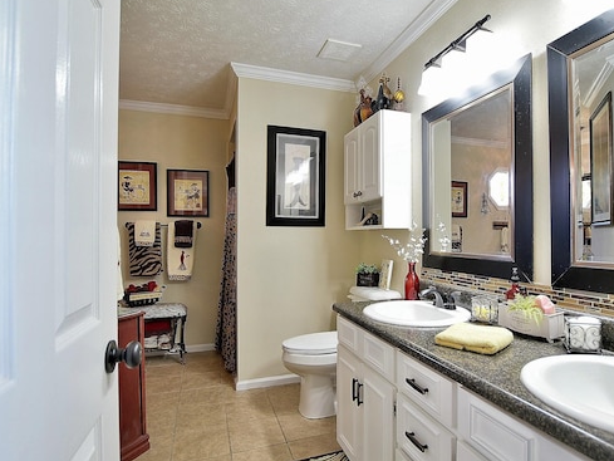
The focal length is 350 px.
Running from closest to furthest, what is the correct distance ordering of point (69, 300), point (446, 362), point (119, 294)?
point (69, 300), point (446, 362), point (119, 294)

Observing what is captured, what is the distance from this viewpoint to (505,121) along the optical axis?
5.11ft

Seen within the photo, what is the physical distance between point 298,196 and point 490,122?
169 centimetres

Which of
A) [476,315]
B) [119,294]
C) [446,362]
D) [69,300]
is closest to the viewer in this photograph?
[69,300]

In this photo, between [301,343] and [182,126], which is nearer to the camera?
[301,343]

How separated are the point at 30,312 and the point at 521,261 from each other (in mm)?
1600

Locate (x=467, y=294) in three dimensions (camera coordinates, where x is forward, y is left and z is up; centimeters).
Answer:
(173, -81, -32)

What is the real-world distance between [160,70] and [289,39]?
1.21 m

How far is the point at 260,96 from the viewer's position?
9.59ft

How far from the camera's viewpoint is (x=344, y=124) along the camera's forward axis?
312 centimetres

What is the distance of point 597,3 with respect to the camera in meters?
1.16

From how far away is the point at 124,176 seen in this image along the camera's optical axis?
3.74m

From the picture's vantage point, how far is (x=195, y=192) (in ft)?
13.0

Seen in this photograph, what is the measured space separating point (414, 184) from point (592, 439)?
1822mm

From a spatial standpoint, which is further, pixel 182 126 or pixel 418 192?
pixel 182 126

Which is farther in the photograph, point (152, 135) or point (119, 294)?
point (152, 135)

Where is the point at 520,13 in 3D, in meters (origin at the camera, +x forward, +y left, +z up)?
(1.47, -0.93, 0.94)

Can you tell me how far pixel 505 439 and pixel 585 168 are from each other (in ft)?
3.16

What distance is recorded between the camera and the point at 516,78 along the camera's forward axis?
148cm

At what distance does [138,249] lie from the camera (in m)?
3.67

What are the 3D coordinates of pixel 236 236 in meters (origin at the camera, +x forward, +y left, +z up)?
(2.91, 0.56, -0.05)

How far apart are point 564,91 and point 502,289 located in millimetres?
854

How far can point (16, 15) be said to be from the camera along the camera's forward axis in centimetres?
47
